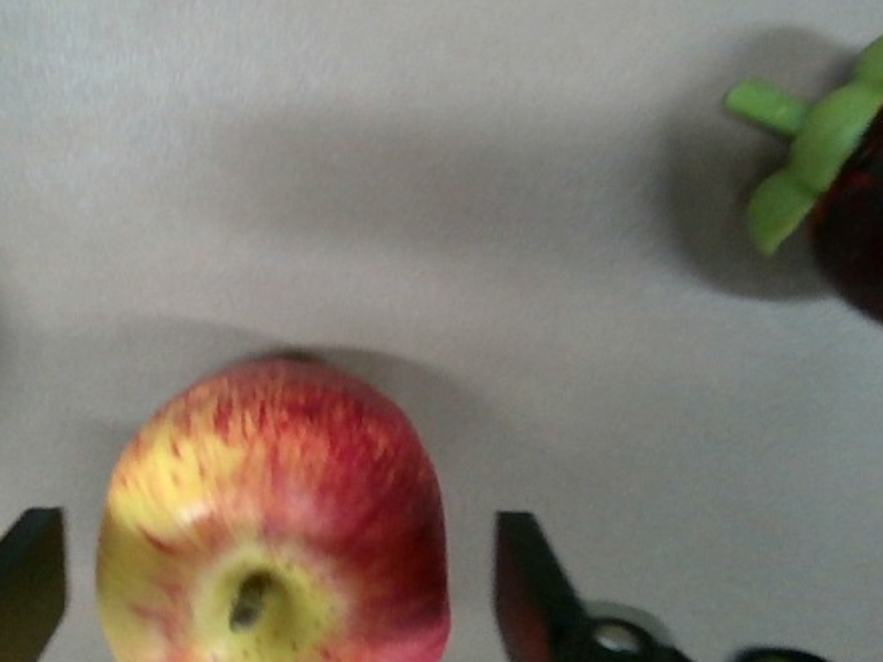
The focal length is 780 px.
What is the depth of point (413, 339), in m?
0.196
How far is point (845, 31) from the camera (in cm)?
17.9
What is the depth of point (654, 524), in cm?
20.2
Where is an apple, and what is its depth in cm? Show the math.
Location: (274, 536)
Opposite edges: (99, 548), (443, 548)
Size in the image = 443 - 99 = 344 px
Real size ≈ 6.5 cm
Distance = focal length * real size / size in the image = 780 * 6.5 / 344 = 14.7 cm
